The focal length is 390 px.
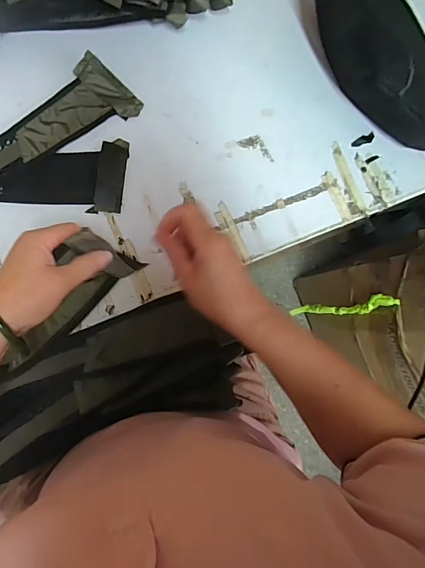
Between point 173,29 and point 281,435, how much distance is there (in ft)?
1.838

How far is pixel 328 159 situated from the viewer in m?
0.540

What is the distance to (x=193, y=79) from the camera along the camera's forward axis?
1.693ft

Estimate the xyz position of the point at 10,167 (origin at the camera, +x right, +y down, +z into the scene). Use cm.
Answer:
(-25.8, -15.0, 45.5)

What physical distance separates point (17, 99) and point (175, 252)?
31.9cm

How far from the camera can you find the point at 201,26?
52.6 cm

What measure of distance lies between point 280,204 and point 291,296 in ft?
2.612

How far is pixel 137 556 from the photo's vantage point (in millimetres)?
240

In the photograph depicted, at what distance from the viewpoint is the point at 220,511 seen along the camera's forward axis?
25.8 centimetres

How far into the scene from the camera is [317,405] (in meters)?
0.384

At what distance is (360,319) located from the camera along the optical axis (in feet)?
3.064

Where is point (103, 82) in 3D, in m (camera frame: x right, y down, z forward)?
(-0.145, -0.263, 0.487)

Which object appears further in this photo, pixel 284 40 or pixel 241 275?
pixel 284 40

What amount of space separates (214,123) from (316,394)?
351mm

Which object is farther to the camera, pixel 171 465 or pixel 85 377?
pixel 85 377

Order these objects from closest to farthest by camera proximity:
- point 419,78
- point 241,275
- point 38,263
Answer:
1. point 38,263
2. point 241,275
3. point 419,78

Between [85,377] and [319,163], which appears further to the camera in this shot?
[319,163]

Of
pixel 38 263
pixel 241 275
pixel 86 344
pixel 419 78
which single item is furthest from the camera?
pixel 419 78

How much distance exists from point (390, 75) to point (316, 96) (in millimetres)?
93

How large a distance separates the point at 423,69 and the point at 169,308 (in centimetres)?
40.9

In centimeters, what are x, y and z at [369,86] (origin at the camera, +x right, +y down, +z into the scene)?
(16.8, -22.5, 47.8)

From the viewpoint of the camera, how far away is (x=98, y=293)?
36.5 cm

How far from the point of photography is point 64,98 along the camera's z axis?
0.476 meters
